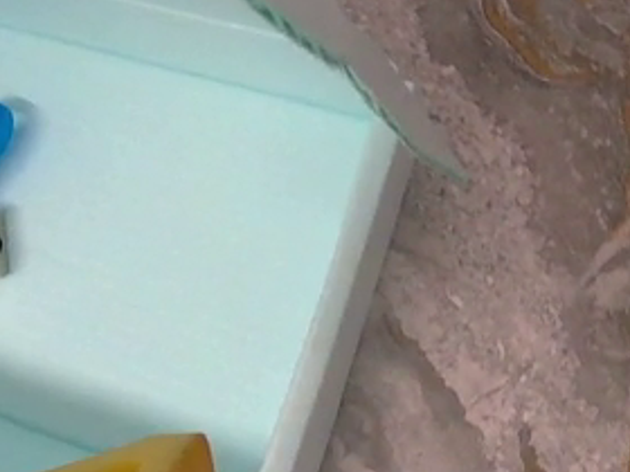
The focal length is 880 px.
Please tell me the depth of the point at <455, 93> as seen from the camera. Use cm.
21.9 centimeters
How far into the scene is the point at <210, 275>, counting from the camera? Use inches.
9.0 inches
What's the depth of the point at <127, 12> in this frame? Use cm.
20.8 centimeters
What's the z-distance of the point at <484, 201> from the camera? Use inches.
8.4 inches
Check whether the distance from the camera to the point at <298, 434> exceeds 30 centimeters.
Nope
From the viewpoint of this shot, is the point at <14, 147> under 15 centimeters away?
Nope
